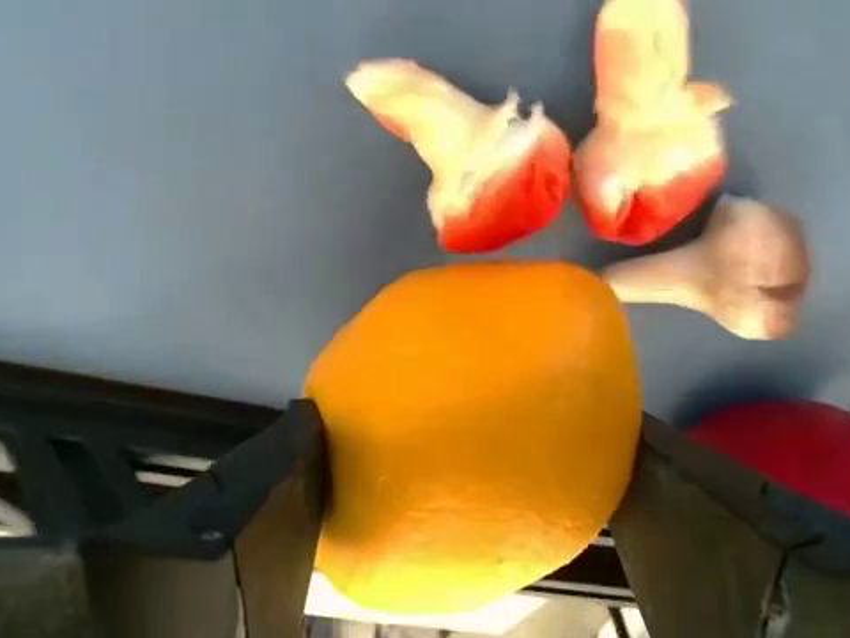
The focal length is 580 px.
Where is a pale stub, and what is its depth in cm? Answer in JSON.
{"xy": [726, 266], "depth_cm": 10.7}
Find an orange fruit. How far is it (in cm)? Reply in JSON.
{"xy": [470, 445], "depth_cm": 8.3}
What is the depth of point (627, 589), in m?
0.080
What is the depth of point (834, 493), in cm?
12.1
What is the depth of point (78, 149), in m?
0.114
